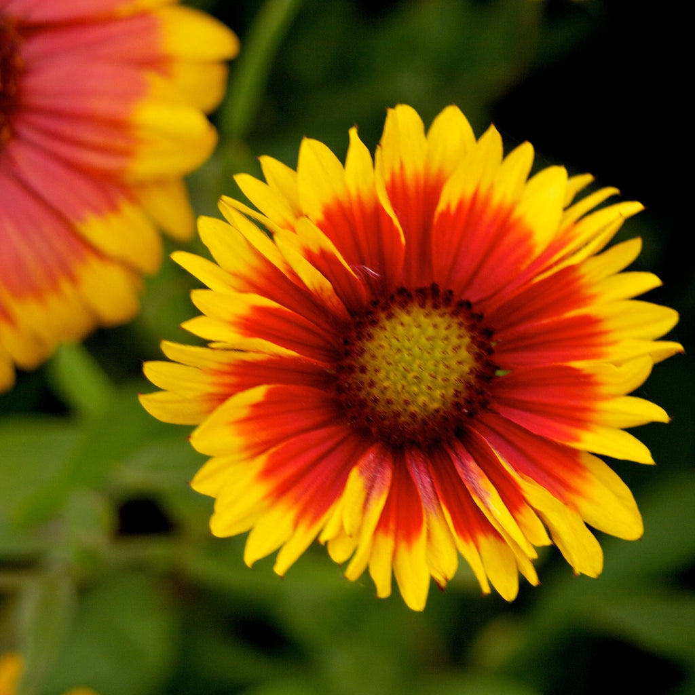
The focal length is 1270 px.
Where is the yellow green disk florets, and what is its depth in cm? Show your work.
Position in the image: (415, 366)
Opposite edges: (353, 426), (472, 309)
Size in pixels = √((472 − 353)² + (426 − 309)²) = 167 px
True size ≈ 2.2 cm
Distance from the camera = focal length × true size ÷ size in pixels = 1270 × 2.2 ÷ 167 = 16.7 cm
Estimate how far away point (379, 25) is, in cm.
25.1
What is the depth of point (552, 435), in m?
0.158
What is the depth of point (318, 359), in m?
0.168
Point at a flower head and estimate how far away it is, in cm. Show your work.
Position in the image: (417, 360)
Opposite edges: (167, 343), (675, 351)
Size in pixels = √((675 − 167)² + (351 − 343)²) = 508 px
True size ≈ 6.4 cm
Distance from the camera = focal length × true size ÷ size in pixels = 1270 × 6.4 ÷ 508 = 16.0 cm
